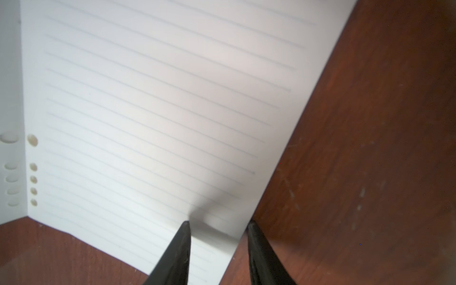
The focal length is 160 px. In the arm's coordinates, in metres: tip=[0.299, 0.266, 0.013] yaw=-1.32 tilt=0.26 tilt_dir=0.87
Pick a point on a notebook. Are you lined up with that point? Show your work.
Notebook: at (155, 96)
Where the gripper would land: (224, 227)
Gap right in the image ≈ -0.035 m
Gap up in the image ≈ 0.073 m
Image right, in the arm's axes = (cos(yaw), sin(yaw)) = (cos(-1.32), sin(-1.32)) = (0.248, -0.969)
Image up, in the arm's axes = (-sin(yaw), cos(yaw)) = (0.969, 0.248)
Move = gap right × image right + gap up × image up = -0.035 × (0.248, -0.969) + 0.073 × (0.969, 0.248) = (0.062, 0.052) m
New position = tip + move = (0.299, 0.266) + (0.062, 0.052) = (0.361, 0.318) m
Distance to move = √(0.062² + 0.052²) = 0.081 m
Lined up (within 0.02 m)? 0.081 ≥ 0.02, so no
